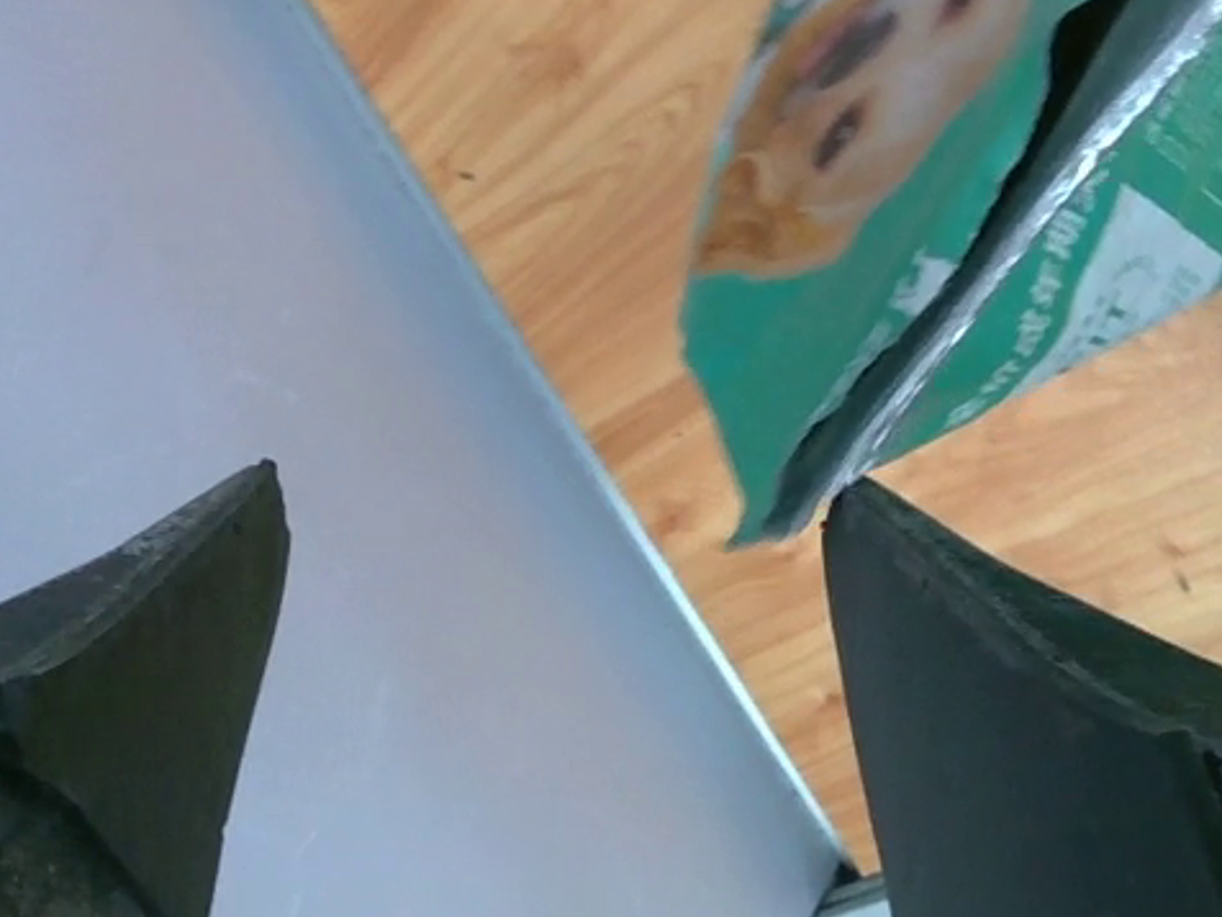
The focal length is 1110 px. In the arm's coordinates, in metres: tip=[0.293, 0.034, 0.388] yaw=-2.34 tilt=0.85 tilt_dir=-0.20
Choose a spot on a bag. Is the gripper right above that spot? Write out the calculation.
Bag: at (1123, 6)
Where the gripper would land: (727, 401)
Offset right in the image ≈ 0.060 m
Offset up in the image ≈ 0.063 m
Image right, in the arm's axes = (cos(yaw), sin(yaw)) = (cos(-2.34), sin(-2.34)) = (-0.696, -0.718)
Image up, in the arm's axes = (-sin(yaw), cos(yaw)) = (0.718, -0.696)
Move = offset right × image right + offset up × image up = 0.060 × (-0.696, -0.718) + 0.063 × (0.718, -0.696) = (0.003, -0.087) m
New position = tip + move = (0.293, 0.034) + (0.003, -0.087) = (0.296, -0.053) m
Distance to move = √(0.003² + (-0.087)²) = 0.087 m
Lined up (within 0.02 m)? 0.087 ≥ 0.02, so no
